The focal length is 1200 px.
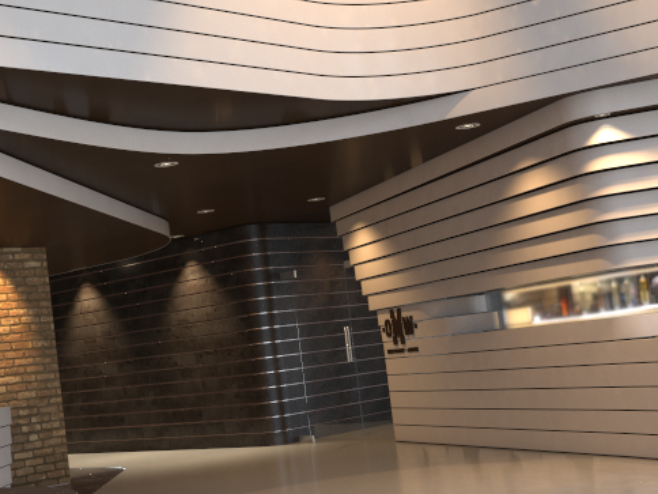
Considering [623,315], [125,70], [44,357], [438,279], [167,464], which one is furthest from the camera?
[167,464]

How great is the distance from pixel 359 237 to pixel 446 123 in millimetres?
4064

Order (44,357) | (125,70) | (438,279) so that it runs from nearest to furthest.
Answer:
1. (125,70)
2. (438,279)
3. (44,357)

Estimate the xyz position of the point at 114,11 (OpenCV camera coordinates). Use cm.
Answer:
(-131, -143, 729)

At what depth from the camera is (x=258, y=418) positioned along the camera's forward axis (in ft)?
47.4

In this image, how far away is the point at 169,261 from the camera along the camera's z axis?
1542 centimetres

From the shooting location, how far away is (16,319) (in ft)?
40.3

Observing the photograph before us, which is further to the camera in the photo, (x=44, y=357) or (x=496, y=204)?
(x=44, y=357)

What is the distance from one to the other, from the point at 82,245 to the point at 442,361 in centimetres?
413

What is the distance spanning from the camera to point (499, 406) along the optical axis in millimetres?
11063

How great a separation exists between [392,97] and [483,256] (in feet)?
7.94

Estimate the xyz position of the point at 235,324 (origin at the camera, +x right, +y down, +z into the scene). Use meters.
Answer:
(-1.14, 0.95, 14.64)

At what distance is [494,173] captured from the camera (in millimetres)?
10195

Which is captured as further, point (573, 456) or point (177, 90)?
point (573, 456)

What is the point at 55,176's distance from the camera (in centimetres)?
921

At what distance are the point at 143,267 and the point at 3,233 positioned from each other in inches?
186

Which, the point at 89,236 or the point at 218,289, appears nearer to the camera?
the point at 89,236

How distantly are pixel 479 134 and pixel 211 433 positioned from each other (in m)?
6.52

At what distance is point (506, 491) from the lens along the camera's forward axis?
822cm

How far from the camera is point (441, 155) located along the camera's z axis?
35.9 ft

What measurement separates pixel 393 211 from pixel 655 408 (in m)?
3.97

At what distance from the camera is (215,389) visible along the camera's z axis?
1490 centimetres

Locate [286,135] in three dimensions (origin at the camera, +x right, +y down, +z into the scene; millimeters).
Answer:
(-339, -869, 9407)
